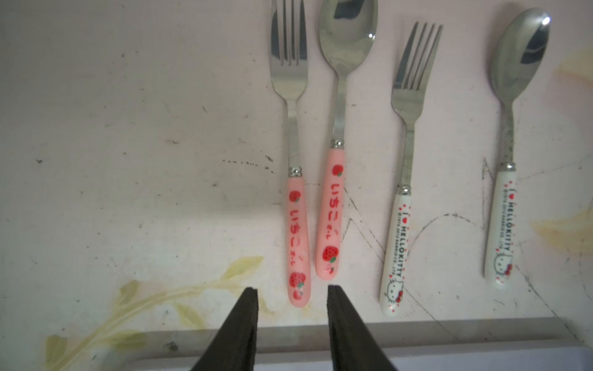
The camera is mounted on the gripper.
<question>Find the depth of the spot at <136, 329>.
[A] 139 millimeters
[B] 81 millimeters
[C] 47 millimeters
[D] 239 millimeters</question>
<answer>A</answer>
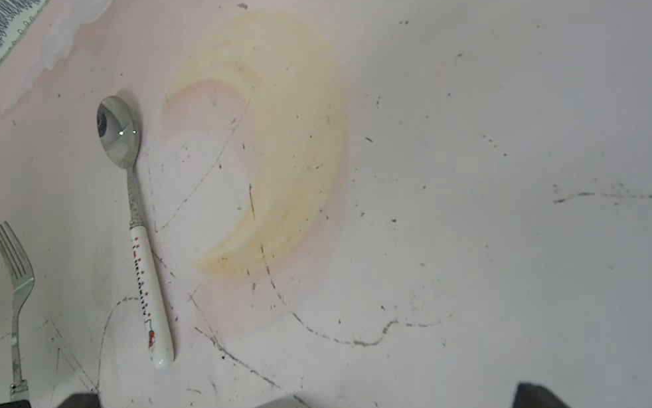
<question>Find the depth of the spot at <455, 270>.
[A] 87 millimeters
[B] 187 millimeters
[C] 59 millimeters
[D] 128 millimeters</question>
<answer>B</answer>
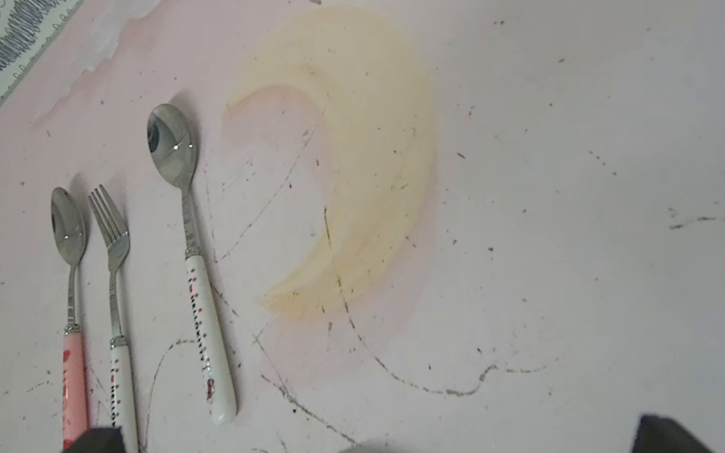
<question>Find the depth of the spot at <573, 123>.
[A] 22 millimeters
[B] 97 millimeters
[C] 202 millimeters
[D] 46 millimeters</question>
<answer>C</answer>
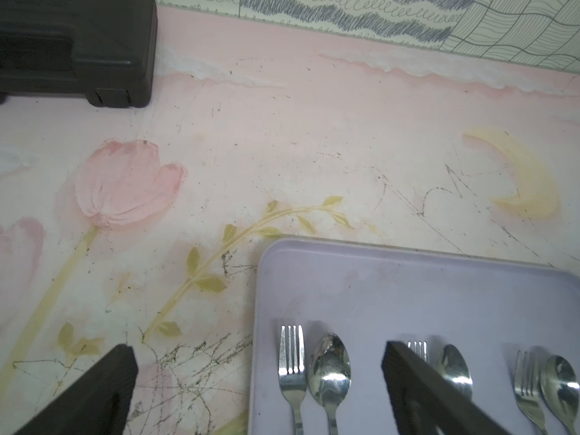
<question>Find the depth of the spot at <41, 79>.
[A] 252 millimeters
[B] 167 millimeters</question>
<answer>A</answer>
